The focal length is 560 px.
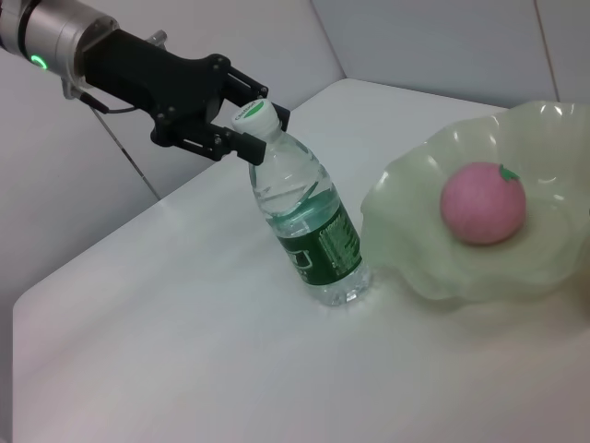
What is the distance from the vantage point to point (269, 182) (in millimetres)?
407

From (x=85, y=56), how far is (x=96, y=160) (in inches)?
17.19

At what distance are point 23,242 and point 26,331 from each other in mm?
150

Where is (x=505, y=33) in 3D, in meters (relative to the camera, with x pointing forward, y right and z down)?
(0.540, 0.196, -0.181)

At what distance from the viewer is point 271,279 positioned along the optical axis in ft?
1.78

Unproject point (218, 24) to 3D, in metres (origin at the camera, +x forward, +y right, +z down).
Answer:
(0.797, -0.116, -0.281)

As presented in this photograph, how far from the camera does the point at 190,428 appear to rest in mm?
438

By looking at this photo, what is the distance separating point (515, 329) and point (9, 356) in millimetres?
711

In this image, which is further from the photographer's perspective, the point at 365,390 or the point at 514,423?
the point at 365,390

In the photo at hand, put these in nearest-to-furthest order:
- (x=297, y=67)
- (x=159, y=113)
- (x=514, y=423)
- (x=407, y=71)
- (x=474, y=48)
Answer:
(x=514, y=423)
(x=159, y=113)
(x=474, y=48)
(x=407, y=71)
(x=297, y=67)

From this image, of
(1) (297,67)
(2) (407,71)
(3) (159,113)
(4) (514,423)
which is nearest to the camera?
(4) (514,423)

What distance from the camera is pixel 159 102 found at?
1.253 feet

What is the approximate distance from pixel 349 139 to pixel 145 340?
0.34 meters

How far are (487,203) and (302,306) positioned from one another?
0.18m

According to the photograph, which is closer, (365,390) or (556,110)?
(365,390)

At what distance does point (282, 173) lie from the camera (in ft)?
1.33

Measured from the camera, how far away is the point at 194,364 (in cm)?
49.6

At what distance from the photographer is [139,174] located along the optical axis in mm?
836

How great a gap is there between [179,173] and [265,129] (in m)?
0.49

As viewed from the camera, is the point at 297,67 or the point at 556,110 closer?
the point at 556,110

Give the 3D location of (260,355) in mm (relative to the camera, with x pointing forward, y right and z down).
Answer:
(466, -34, 111)

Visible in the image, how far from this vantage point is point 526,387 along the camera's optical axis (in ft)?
1.11

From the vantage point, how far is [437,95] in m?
0.70
